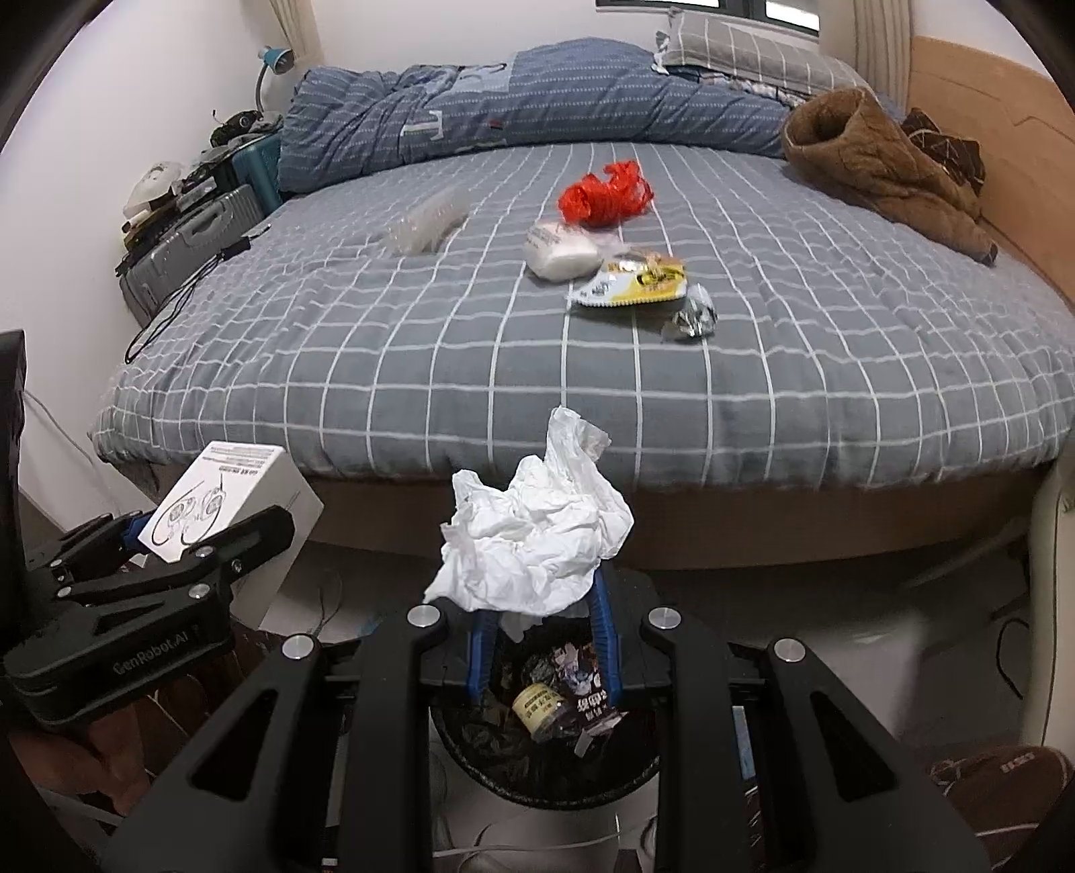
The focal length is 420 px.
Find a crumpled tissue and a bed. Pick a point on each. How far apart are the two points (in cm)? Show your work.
Crumpled tissue: pixel (533, 537), depth ≈ 9.8 cm
Bed: pixel (402, 375), depth ≈ 29.7 cm
Gap in the image plane ≈ 12.7 cm
Depth gap = 29.7 − 9.8 = 19.9 cm
Straight-line distance = √(gap in the image plane² + depth gap²) = √(12.7² + 19.9²) = 23.6 cm
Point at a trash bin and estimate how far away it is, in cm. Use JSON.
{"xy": [537, 771], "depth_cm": 36.1}
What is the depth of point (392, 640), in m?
0.067
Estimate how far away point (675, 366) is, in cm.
26.6
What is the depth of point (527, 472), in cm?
11.2
